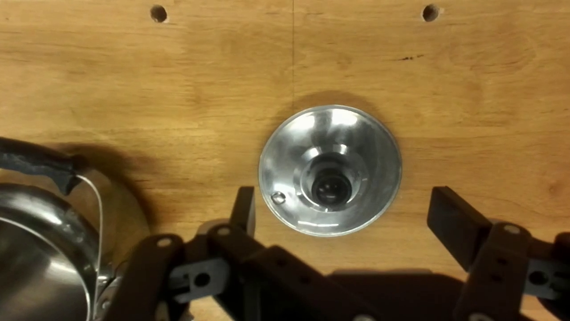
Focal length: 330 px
### Looking at this photo, what's the depth of pixel (107, 16)?
1) 0.092 meters
2) 0.197 meters
3) 0.135 meters
4) 0.288 meters
2

### Give me the range from the camera to pixel (531, 305).
1) 0.266 meters
2) 0.128 meters
1

### How far is it from pixel (410, 113) over to pixel (407, 156)?
1) 0.030 meters
2) 0.050 meters
1

